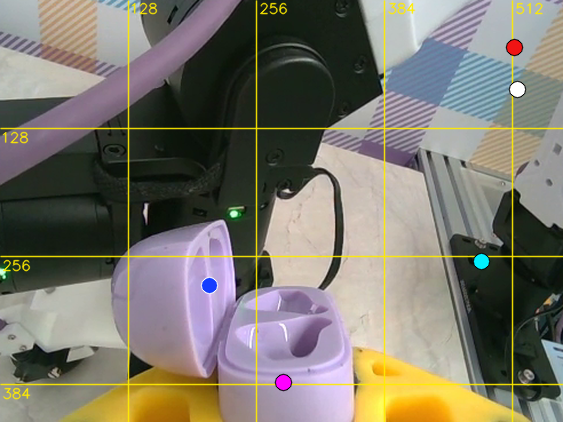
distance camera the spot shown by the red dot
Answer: 0.612 m or so.
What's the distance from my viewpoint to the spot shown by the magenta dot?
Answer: Its depth is about 0.058 m.
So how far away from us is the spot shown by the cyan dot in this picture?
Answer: About 0.510 m.
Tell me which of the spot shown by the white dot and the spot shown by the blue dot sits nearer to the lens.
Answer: The spot shown by the blue dot is the nearer one.
